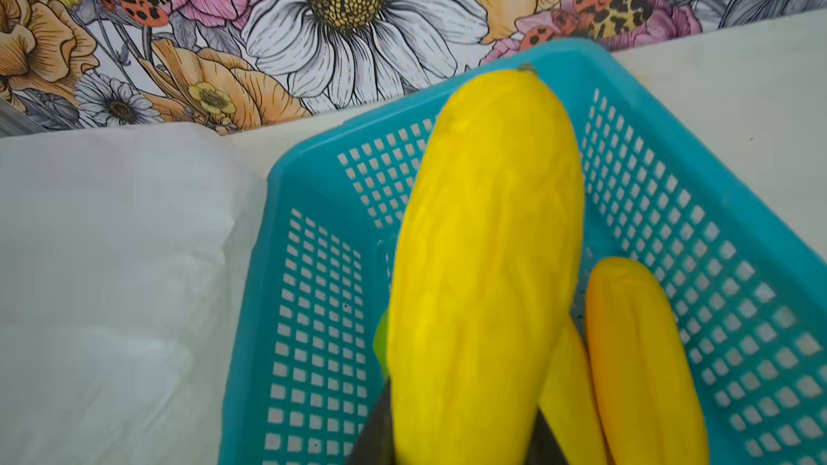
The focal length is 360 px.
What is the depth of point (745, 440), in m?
0.179
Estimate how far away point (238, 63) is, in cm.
50.2
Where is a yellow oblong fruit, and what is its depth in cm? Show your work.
Location: (652, 418)
Edge pixels: (595, 388), (688, 364)
Size in pixels = sqrt((688 - 595)^2 + (388 - 364)^2) = 96 px
Real size ≈ 4.8 cm
Distance = focal length * real size / size in pixels = 360 * 4.8 / 96 = 18.0 cm
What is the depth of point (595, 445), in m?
0.167
